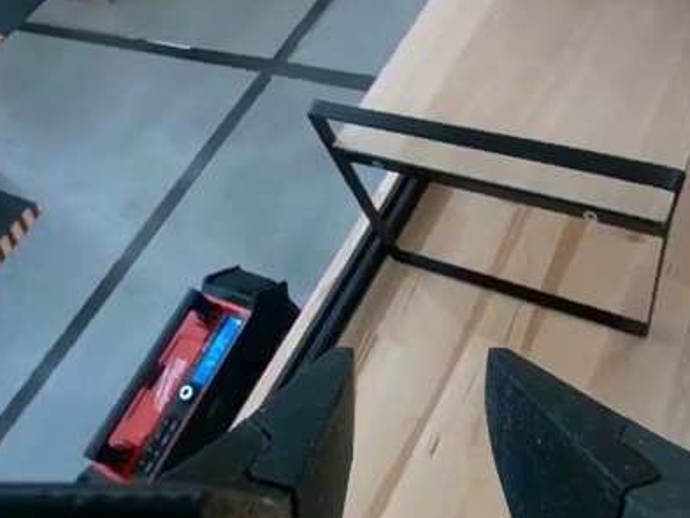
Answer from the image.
What's the range from the camera to point 41,181 (m)?
The depth is 2.31 metres.
Point 601,116 closer than 0.5 metres to the lens? (yes/no)
yes
Find the depth of point 172,290. [m]
That's 1.75 metres.
is point 313,395 nearer to camera compared to point 67,35
(yes/no)
yes
